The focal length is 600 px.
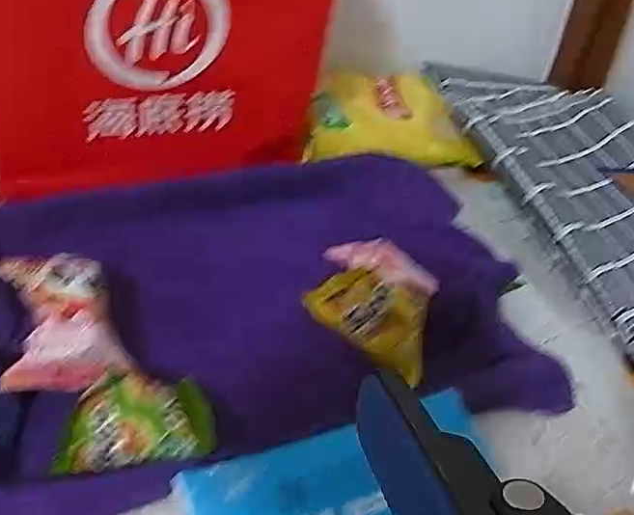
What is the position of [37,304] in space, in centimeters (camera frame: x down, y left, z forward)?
(2.8, 15.5, 30.6)

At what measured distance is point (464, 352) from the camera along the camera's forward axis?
0.382 meters

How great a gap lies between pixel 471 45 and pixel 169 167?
1.326 ft

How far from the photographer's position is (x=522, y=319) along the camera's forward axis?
43.3 cm

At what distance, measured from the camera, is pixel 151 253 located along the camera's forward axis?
1.312 feet

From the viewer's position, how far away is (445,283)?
1.341 ft

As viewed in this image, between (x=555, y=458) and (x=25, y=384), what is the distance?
332 millimetres

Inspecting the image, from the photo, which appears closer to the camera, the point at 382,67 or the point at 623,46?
the point at 382,67

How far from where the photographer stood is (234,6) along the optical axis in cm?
33.3

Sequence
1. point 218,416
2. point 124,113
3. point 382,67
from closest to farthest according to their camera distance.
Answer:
point 218,416 < point 124,113 < point 382,67

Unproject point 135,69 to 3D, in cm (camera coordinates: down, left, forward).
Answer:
(-11.5, 10.8, 33.9)

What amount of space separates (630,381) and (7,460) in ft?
1.419

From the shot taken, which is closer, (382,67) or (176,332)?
(176,332)

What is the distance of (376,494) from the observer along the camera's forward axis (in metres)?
0.261

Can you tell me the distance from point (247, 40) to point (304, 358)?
7.97 inches

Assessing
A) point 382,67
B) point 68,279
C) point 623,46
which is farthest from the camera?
point 623,46

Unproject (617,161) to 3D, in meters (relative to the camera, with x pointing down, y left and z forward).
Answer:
(-0.096, -0.337, 0.591)

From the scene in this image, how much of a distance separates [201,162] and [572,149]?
1.333 feet

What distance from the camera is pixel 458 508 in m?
0.078

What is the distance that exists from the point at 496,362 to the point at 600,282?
14.4 centimetres

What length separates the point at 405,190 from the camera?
17.70 inches

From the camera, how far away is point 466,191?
20.70 inches

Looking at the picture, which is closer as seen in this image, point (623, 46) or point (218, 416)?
point (218, 416)
